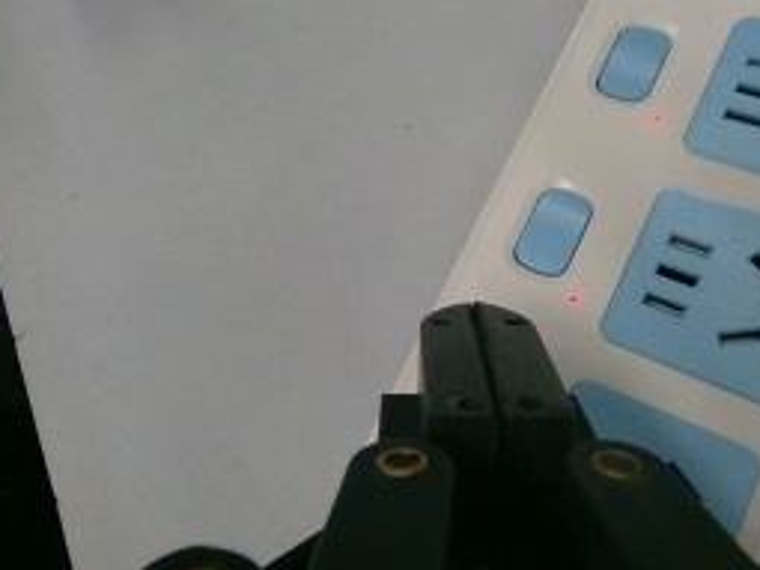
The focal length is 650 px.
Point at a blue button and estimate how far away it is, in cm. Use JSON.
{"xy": [639, 52], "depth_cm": 13.8}
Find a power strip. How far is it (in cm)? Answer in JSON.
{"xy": [681, 231], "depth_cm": 12.4}
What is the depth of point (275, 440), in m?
0.163
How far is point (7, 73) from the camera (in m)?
0.228
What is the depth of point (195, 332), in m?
0.178
